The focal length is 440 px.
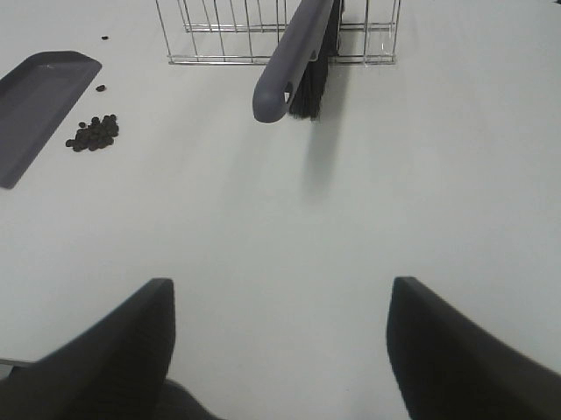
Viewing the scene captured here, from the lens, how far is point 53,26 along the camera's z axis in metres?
0.68

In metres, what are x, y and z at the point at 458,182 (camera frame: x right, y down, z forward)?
(0.171, -0.012, 0.425)

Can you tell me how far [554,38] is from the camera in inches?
21.99

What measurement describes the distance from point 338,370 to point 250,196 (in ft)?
0.61

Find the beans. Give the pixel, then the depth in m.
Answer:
(94, 132), 0.512 m

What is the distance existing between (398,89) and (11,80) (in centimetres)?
50.2

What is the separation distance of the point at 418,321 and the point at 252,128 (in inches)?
16.50

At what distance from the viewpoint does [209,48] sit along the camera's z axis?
0.61m

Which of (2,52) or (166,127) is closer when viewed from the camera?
(166,127)

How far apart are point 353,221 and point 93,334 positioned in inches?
13.25

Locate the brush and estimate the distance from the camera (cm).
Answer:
(299, 56), 36.4 cm

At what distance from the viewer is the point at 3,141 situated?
20.37 inches

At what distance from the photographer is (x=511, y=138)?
456 mm

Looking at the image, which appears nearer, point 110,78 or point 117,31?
point 110,78

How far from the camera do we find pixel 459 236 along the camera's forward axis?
0.39 m

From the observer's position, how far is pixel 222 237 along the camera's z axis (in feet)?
1.33

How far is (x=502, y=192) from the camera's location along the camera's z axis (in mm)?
413

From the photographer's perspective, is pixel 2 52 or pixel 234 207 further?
pixel 2 52

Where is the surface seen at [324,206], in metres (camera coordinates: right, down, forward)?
(0.042, 0.011, 0.420)
